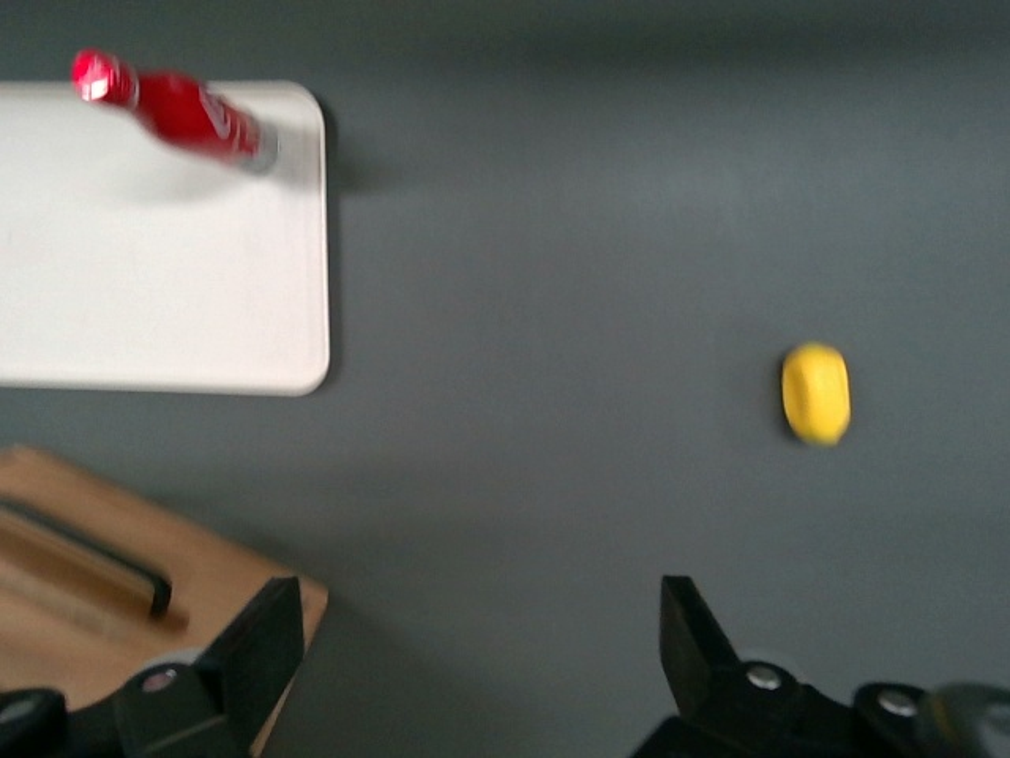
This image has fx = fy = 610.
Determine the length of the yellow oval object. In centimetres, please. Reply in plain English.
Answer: 8.7 centimeters or so.
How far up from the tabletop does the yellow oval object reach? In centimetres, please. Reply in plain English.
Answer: I'd say 4.3 centimeters.
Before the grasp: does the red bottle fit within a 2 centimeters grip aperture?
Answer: no
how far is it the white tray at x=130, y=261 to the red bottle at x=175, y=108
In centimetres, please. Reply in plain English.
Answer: Close to 20.9 centimeters.
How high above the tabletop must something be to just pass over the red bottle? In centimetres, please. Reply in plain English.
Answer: Its top is 18.3 centimeters up.
